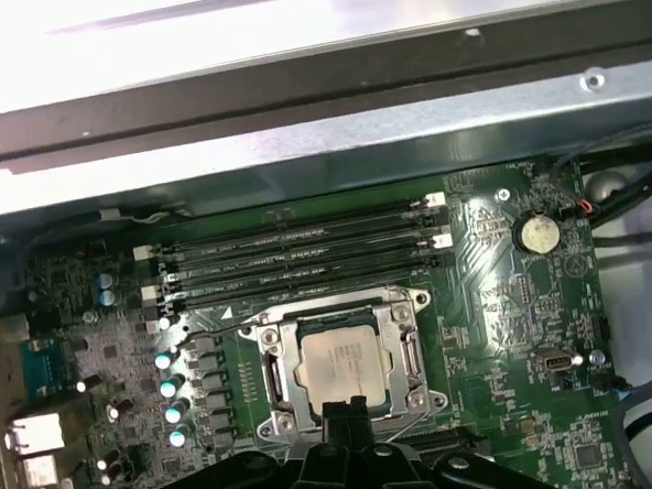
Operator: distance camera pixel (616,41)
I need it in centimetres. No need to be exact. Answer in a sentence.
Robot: Seen from the camera, pixel (616,41) lies at a depth of 8 cm.
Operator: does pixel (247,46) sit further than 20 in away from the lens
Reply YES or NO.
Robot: NO
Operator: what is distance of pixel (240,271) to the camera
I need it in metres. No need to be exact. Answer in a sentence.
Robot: In camera coordinates, pixel (240,271) has a depth of 0.23 m.
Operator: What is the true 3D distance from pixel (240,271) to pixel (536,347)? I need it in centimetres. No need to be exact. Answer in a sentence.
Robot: Pixel (240,271) and pixel (536,347) sit about 16 cm from each other.
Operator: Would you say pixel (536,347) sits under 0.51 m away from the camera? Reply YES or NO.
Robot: YES
